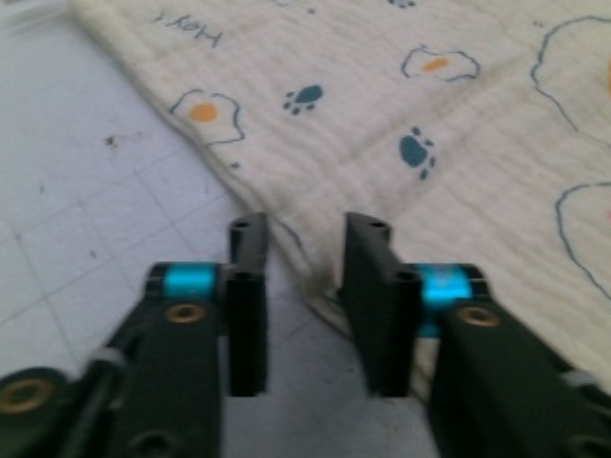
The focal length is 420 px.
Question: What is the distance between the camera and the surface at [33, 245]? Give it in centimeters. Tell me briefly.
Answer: Estimated at 11.5 cm.

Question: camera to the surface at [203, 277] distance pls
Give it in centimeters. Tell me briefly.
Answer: 7.8 cm, roughly.

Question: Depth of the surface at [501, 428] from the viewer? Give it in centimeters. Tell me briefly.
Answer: Close to 5.3 cm.

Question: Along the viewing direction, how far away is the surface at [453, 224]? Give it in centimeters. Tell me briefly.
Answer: The surface at [453, 224] sits about 13.4 cm away.

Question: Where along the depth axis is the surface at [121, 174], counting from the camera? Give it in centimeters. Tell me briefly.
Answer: Somewhere near 13.1 cm.

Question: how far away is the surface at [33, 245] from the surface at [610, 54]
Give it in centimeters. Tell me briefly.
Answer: Around 23.8 cm, point to point.

